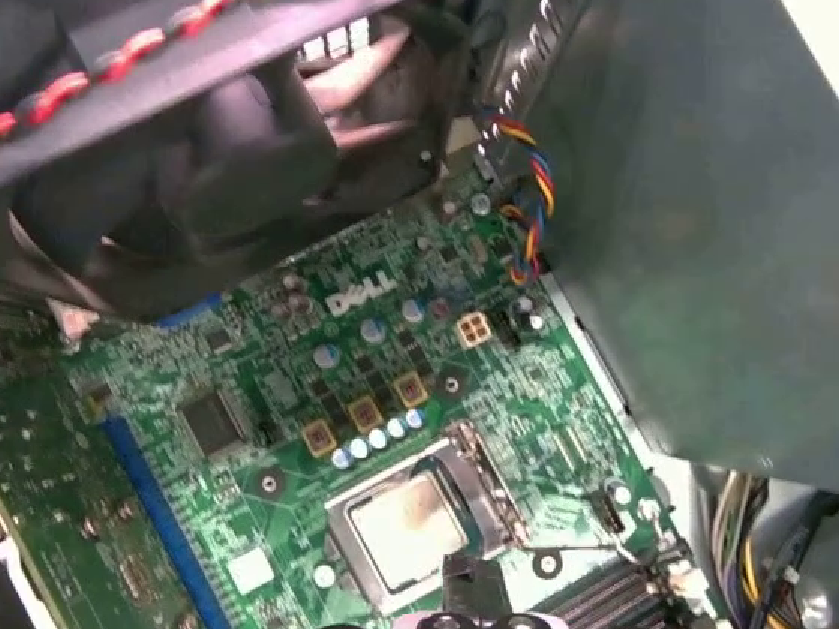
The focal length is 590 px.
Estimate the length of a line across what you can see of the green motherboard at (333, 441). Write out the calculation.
True size ≈ 18.4 cm
Edge pixels: (18, 539), (586, 364)
Size in the image = √((586 - 18)² + (539 - 364)²) = 594 px
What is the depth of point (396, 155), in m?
0.157
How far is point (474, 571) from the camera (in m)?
0.150
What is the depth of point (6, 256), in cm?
10.3
